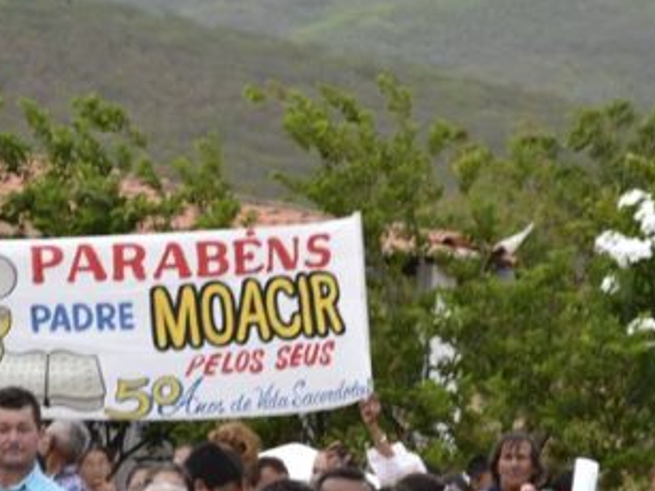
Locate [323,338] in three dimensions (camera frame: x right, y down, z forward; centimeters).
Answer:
(-2, 53, 1748)

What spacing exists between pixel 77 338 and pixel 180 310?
1.96ft

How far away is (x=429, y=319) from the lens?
74.5 ft

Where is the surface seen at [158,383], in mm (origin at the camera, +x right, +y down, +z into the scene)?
(-943, 770, 17236)

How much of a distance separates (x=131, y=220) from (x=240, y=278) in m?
6.58

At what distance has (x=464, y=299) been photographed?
74.6ft

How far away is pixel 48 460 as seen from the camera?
14.4m

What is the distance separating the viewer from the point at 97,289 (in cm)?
1738

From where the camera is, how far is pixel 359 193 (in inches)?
972

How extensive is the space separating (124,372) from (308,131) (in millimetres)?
7424

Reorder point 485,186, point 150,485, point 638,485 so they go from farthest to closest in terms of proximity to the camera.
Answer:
point 485,186
point 638,485
point 150,485

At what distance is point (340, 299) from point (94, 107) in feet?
24.7

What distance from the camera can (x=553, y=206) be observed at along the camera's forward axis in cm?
5077

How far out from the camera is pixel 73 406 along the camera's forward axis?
16.9 meters

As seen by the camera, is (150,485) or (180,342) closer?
(150,485)

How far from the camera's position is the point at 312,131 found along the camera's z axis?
24349 millimetres

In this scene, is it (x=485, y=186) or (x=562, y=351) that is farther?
(x=485, y=186)

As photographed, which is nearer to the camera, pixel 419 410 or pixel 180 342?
pixel 180 342

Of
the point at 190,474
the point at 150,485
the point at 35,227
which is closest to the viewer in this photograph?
the point at 150,485

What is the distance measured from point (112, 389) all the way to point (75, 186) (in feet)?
23.3

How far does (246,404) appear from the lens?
17269mm

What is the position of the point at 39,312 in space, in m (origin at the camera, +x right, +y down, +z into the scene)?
(-1.63, 0.38, 17.40)

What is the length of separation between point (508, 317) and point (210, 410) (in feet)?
18.1
